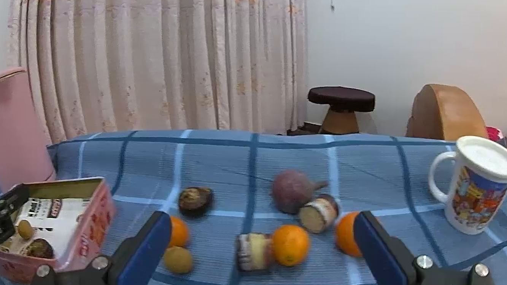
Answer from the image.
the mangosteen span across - 4 centimetres
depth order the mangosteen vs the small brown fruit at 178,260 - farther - the mangosteen
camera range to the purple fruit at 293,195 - 24 centimetres
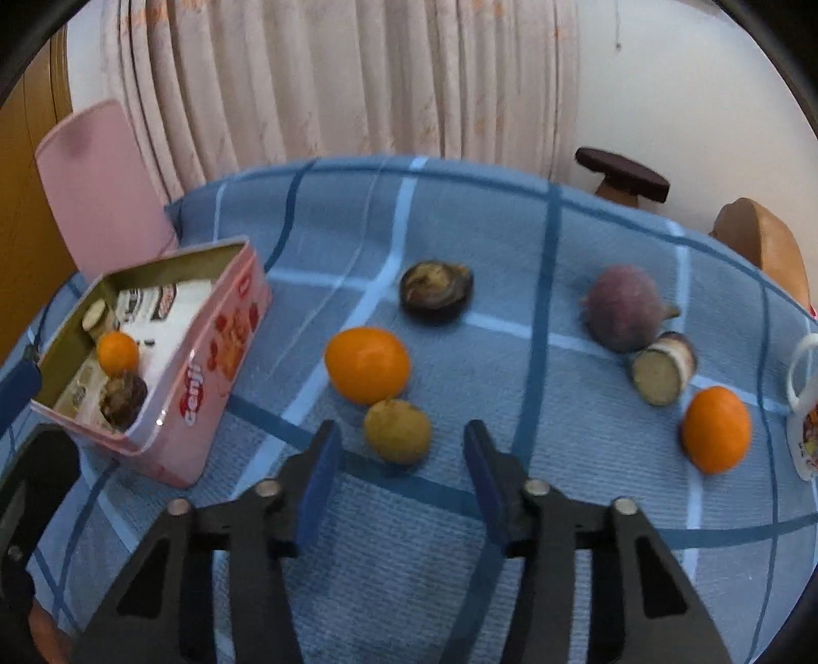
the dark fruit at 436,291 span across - 4 centimetres
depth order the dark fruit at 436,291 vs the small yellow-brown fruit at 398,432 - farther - the dark fruit
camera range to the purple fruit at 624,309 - 13 centimetres
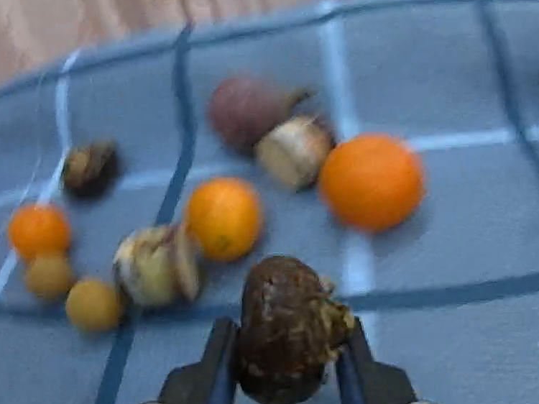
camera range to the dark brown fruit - 10 centimetres
